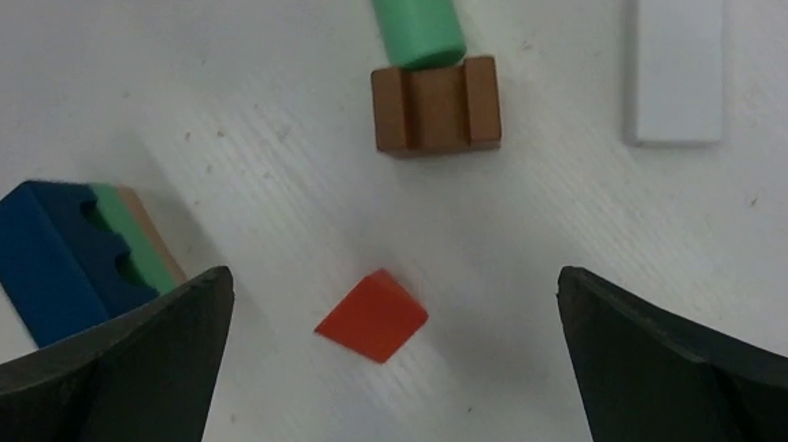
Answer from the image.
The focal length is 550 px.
If the green block @ (146, 268) and the green cylinder @ (414, 6) traded places, would the green block @ (146, 268) end up to the left or right of the green cylinder @ (414, 6)?
1: right
2: left
=> 1
If the image is turned a quarter turn counterclockwise, does the green block @ (146, 268) end up higher or lower than the brown notched block @ (441, 110)?
1: higher
2: lower
=> 2
For a narrow frame that holds only half the photo, right or left, which half should go in so the white block @ (676, 82) is included?
1: left
2: right
=> 2
Does moving the red block @ (376, 317) a short way to the left in the image take it farther from the white block @ (676, 82)?
1: no
2: yes
=> 2
